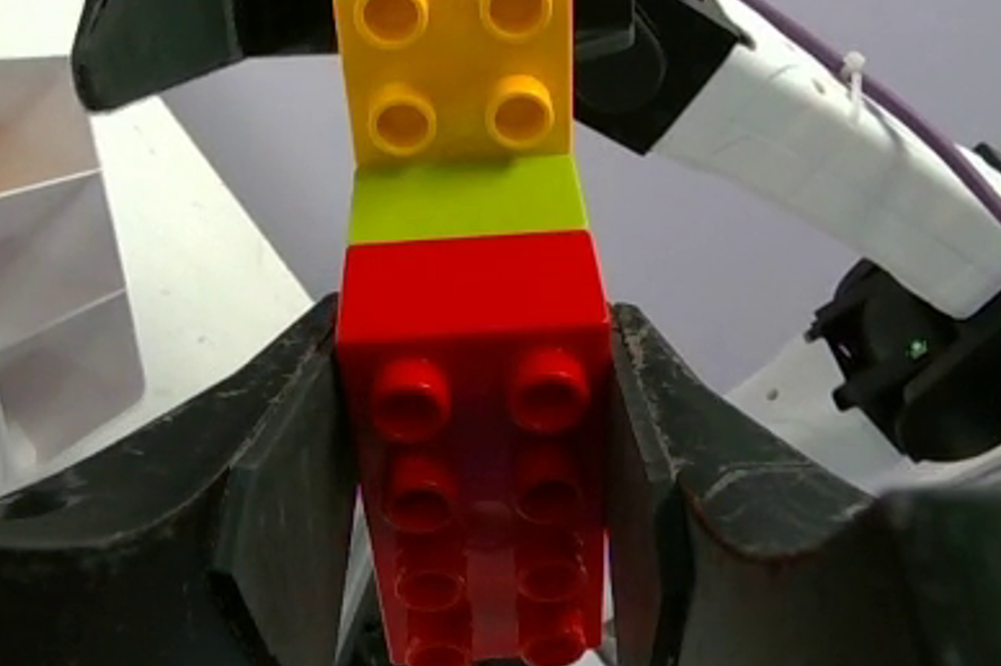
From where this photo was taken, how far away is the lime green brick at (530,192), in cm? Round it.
14 cm
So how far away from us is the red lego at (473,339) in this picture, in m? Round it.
0.12 m
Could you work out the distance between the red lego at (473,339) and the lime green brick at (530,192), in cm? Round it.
3 cm
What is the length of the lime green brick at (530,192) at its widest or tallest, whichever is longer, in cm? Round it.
3 cm
